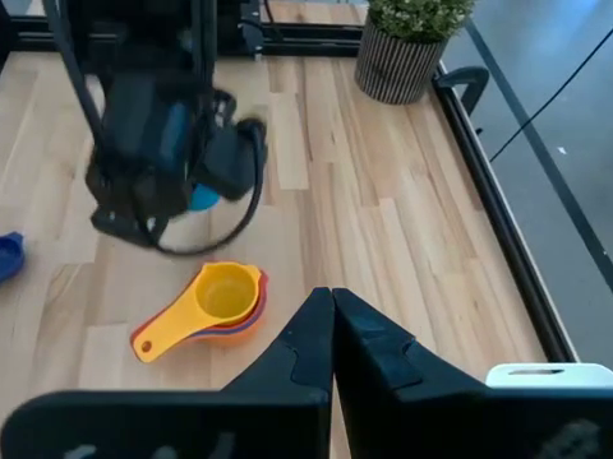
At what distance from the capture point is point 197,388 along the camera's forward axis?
42.4 centimetres

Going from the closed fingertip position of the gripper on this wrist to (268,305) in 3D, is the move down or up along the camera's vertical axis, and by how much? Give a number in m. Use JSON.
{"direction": "down", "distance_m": 0.070}

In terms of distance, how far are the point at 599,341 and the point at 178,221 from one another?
1612 mm

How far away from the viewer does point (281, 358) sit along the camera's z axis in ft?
0.221

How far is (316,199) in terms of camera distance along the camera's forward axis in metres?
0.577

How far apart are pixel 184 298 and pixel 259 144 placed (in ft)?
0.565

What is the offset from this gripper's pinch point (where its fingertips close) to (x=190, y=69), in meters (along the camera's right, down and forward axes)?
(-0.075, -0.113, 0.131)

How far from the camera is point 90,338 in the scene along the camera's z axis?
0.437m

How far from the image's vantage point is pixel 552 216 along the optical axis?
181.4cm

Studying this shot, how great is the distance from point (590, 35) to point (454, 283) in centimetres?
312.1

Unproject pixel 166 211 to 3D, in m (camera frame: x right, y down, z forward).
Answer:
(-0.089, -0.012, 0.259)

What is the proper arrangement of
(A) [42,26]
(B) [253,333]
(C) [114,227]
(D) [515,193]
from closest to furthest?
(C) [114,227], (B) [253,333], (A) [42,26], (D) [515,193]

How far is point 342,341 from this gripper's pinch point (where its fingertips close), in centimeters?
2.1

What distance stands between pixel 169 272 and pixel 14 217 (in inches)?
8.41

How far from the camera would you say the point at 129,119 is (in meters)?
0.225

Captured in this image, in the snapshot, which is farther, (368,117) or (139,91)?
(368,117)

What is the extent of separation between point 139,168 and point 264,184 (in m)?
0.357

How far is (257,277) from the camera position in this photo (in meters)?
0.430

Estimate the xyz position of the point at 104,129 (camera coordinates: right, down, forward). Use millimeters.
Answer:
(-111, -55, 222)

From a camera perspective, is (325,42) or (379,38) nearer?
(379,38)

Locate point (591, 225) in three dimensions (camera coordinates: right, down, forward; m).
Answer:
(1.237, -0.019, 1.815)

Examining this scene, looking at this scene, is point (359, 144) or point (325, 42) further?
point (325, 42)

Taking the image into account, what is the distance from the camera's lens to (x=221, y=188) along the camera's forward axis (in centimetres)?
34.1

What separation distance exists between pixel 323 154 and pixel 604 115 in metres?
2.363

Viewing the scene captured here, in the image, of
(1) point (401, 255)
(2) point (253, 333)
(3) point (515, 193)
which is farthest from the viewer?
(3) point (515, 193)

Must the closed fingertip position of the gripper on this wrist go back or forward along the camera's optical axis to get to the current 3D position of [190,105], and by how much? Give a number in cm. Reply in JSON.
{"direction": "forward", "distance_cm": 14.4}

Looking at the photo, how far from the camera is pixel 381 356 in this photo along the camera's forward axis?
7.0cm
